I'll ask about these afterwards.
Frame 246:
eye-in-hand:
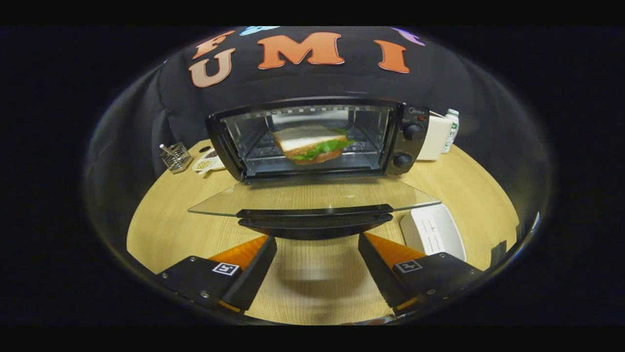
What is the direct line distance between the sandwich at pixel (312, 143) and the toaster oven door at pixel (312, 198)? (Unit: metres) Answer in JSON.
{"result_m": 0.111}
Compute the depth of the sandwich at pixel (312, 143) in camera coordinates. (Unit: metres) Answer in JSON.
{"result_m": 0.264}
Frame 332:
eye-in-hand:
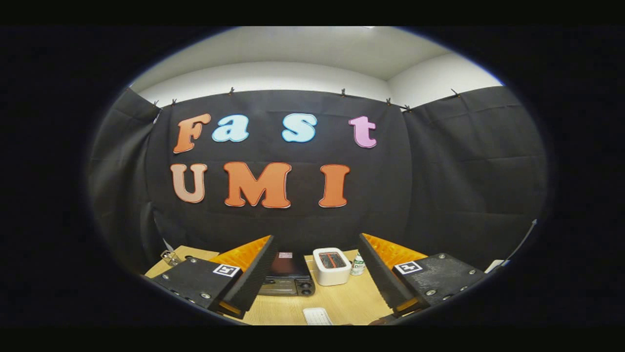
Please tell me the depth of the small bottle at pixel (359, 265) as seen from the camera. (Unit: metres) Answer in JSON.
{"result_m": 0.602}
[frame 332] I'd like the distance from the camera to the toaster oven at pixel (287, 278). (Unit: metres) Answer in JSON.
{"result_m": 0.443}
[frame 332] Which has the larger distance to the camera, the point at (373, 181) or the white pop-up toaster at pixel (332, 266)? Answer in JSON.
{"result": "point at (373, 181)"}
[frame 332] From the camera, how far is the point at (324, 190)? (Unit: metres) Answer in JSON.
{"result_m": 0.994}
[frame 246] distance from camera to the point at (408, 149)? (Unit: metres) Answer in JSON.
{"result_m": 0.251}
